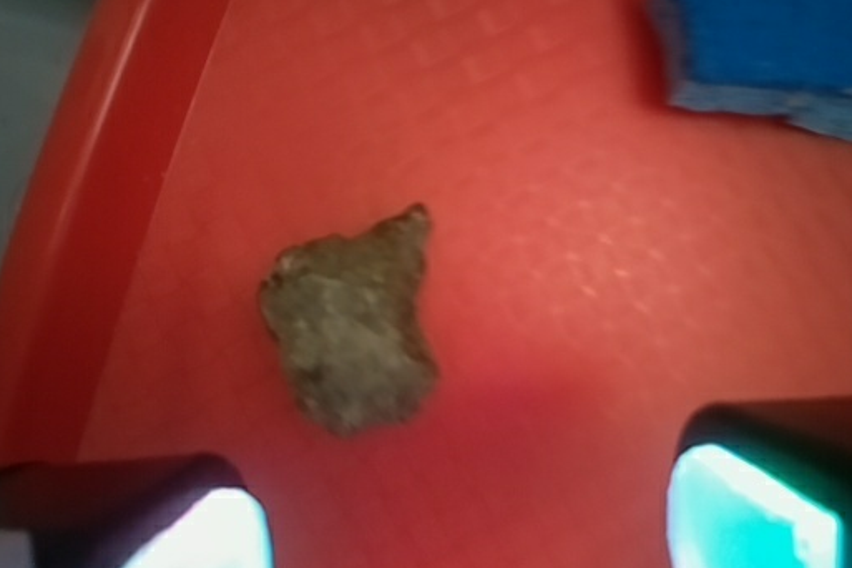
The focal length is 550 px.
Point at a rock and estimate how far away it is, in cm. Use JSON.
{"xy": [352, 323], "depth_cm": 8.2}
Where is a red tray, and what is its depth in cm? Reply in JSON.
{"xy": [517, 12], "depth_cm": 11.5}
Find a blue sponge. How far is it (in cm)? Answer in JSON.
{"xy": [806, 48], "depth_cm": 10.3}
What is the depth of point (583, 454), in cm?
11.1
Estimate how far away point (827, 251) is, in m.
0.12
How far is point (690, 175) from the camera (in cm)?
11.7
